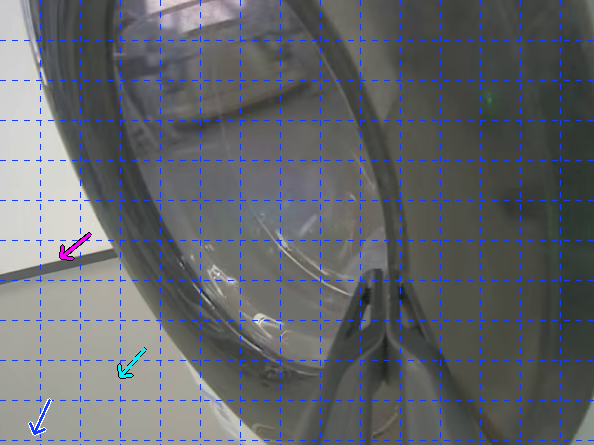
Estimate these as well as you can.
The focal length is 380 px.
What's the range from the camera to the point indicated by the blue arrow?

829 mm

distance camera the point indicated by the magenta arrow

1581 mm

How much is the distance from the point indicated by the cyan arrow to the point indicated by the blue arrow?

173 mm

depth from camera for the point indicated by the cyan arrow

925 mm

